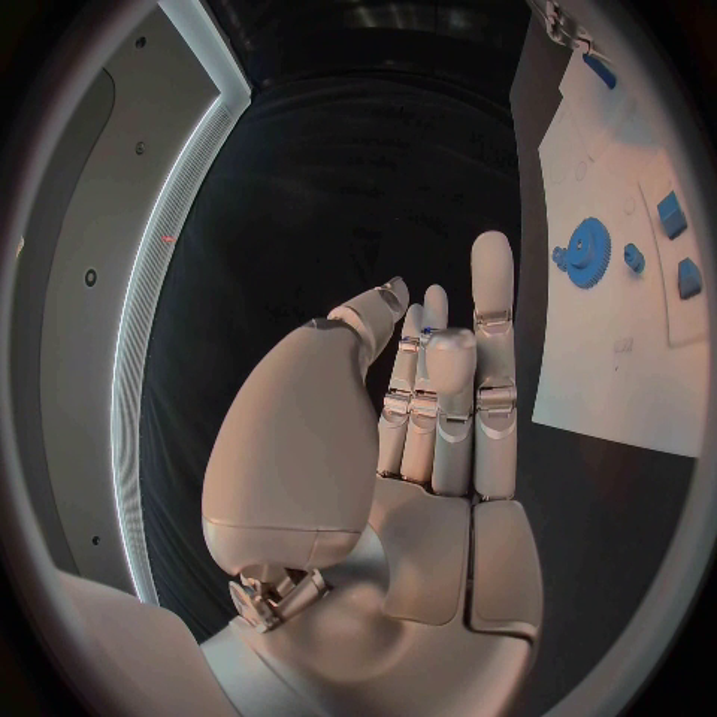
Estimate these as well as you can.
**Question:** Between pixel column 193, row 484 and pixel column 502, row 166, which is further from where the shot was taken?
**Answer:** Pixel column 193, row 484.

**Question:** As seen in the photo, which lies farther from the camera: pixel column 321, row 138 or pixel column 196, row 211?
**Answer:** Pixel column 196, row 211.

**Question:** Please report the distance between the lens and pixel column 315, row 275. Roughly is fine.
**Answer:** Roughly 63 cm.

**Question:** For this image, determine the depth of pixel column 305, row 253. Roughly is fine.
**Answer:** Roughly 64 cm.

**Question:** Tell me the distance from the viewpoint to pixel column 194, row 244. Roughly is fine.
**Answer:** Roughly 85 cm.

**Question:** Find the distance between pixel column 321, row 138 and pixel column 194, row 244. Roughly is fine.
**Answer:** Roughly 82 cm.

